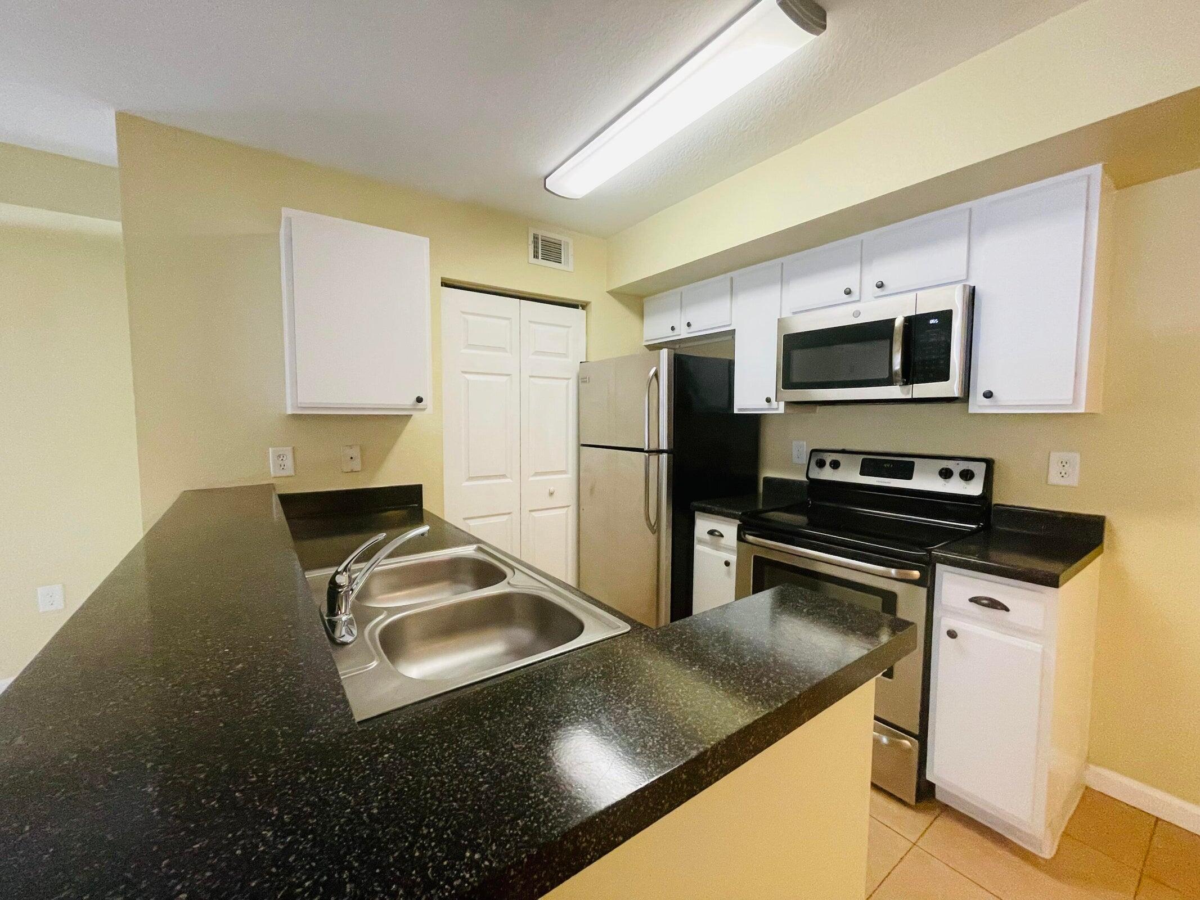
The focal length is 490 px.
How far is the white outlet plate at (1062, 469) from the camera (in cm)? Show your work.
Opposite edges: (1063, 451), (1063, 485)
Physical span ≈ 12.2 cm
Apparent span = 485 − 451 = 34 px
Distance = focal length × physical span ÷ apparent span = 490 × 12.2 ÷ 34 = 175.8 cm
